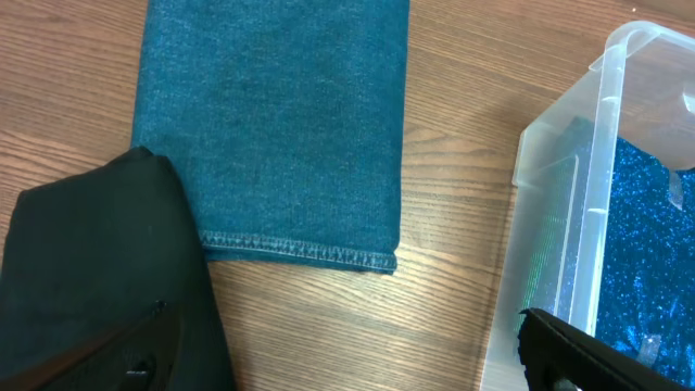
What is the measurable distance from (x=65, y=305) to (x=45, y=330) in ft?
0.066

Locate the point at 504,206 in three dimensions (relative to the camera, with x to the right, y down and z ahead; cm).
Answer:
(15.5, 1.0, 35.0)

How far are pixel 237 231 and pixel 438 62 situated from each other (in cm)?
27.4

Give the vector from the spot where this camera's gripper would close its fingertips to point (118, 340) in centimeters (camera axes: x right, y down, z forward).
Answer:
(-4.6, -0.4, -2.4)

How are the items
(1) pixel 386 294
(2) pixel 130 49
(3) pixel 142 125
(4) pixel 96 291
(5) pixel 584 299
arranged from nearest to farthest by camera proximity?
(5) pixel 584 299 → (4) pixel 96 291 → (3) pixel 142 125 → (1) pixel 386 294 → (2) pixel 130 49

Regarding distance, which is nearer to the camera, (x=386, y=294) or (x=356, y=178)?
(x=356, y=178)

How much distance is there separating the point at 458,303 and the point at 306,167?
18.5 centimetres

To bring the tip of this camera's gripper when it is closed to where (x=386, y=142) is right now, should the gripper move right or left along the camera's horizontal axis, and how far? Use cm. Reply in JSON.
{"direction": "right", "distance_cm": 3.2}

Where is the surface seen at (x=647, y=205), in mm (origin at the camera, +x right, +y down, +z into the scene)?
(258, 8, 301)

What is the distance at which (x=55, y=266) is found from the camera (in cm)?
23.3

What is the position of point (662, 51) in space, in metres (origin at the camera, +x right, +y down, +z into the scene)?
(0.224, -0.103, 0.249)

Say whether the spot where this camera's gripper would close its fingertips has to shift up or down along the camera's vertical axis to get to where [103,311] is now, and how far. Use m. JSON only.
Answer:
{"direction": "down", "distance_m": 0.042}

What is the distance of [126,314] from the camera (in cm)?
23.1

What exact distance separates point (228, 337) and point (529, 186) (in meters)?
0.301

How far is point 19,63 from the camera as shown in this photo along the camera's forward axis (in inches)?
12.62

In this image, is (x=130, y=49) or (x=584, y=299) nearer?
(x=584, y=299)

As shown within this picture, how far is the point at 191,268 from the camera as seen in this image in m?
0.241

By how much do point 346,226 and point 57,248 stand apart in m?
0.199

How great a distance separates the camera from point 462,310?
320 mm

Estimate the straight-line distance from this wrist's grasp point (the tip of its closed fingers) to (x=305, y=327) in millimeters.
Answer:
221

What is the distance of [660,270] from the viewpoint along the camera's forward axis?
0.289 meters

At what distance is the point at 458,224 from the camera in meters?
0.340

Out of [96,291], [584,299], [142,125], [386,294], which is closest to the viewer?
[584,299]

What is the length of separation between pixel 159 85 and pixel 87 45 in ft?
0.394

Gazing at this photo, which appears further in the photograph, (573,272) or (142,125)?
(142,125)

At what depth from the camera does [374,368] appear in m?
0.298

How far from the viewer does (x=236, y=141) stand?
278 millimetres
